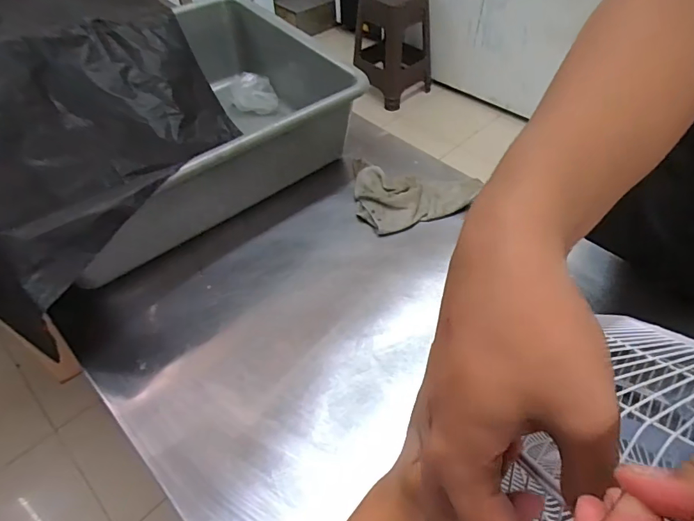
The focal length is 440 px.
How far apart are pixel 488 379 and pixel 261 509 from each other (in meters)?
0.410

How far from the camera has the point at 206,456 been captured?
50.6 centimetres

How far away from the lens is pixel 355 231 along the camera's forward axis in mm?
740

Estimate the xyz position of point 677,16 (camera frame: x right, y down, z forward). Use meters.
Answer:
(0.202, -0.149, 0.252)

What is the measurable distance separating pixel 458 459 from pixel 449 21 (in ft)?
9.233

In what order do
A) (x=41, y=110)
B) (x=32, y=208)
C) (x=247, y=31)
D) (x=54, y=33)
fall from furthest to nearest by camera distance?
1. (x=247, y=31)
2. (x=54, y=33)
3. (x=41, y=110)
4. (x=32, y=208)

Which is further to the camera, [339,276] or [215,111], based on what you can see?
[215,111]

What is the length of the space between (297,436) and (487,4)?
257.5 cm

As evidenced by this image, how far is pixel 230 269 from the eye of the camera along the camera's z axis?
0.704 meters

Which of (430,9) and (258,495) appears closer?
(258,495)

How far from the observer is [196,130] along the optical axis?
0.856 m

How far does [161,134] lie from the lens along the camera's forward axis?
0.799 m

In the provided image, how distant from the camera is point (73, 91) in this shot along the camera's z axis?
0.741 m

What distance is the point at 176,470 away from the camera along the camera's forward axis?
0.496 metres

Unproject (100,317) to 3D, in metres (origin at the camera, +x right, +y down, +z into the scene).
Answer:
(-0.311, 0.073, 0.595)

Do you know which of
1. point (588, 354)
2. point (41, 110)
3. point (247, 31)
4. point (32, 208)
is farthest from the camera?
point (247, 31)

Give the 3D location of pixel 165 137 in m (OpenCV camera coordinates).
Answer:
(-0.313, -0.214, 0.802)

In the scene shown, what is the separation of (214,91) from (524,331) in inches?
36.79

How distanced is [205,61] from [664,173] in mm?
899

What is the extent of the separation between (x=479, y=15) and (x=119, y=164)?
2381mm

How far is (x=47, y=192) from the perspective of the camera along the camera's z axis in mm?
610

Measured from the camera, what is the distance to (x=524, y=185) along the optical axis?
173 millimetres

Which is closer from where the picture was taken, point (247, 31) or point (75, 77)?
point (75, 77)
